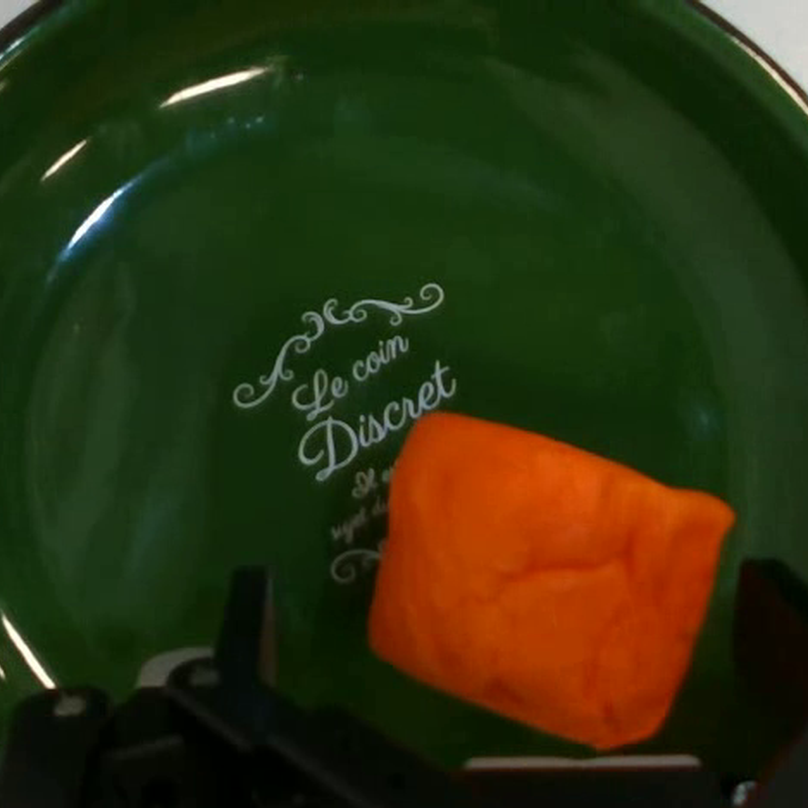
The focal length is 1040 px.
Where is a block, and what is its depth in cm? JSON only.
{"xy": [550, 584], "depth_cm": 17.3}
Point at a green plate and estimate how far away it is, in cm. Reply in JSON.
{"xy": [14, 345], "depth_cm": 23.1}
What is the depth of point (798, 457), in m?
0.217
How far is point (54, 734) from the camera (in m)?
0.116
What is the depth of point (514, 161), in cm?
24.2
